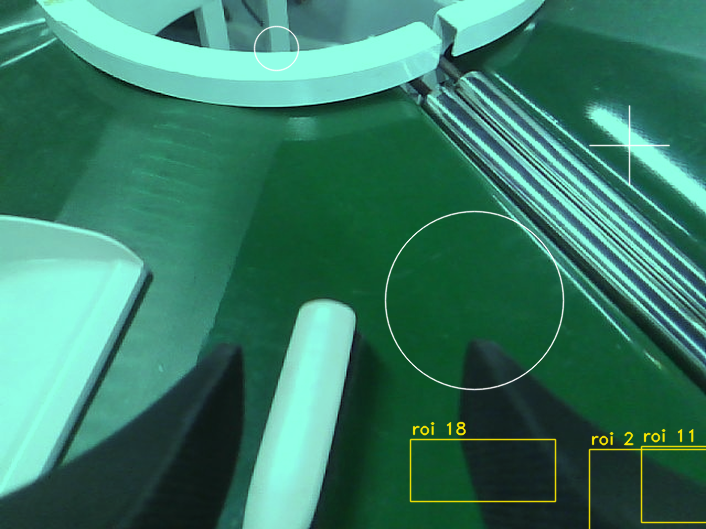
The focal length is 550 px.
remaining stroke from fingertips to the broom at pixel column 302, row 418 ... 15.0 centimeters.
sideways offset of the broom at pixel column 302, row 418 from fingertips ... 2.7 centimeters to the left.
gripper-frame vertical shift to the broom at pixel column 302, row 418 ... 12.9 centimeters down.
